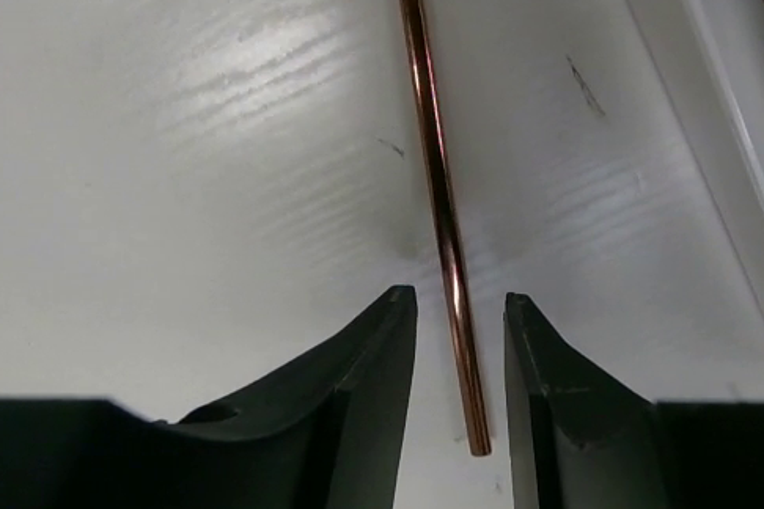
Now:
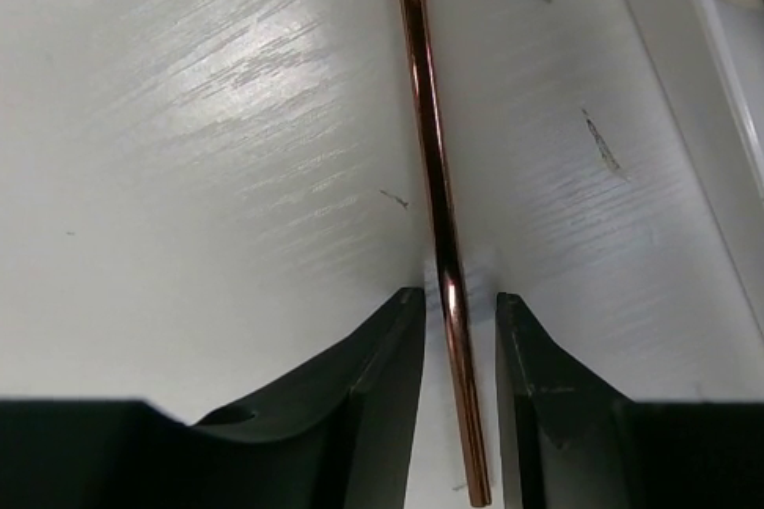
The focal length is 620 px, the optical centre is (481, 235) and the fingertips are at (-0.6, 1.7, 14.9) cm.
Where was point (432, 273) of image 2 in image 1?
[430, 245]
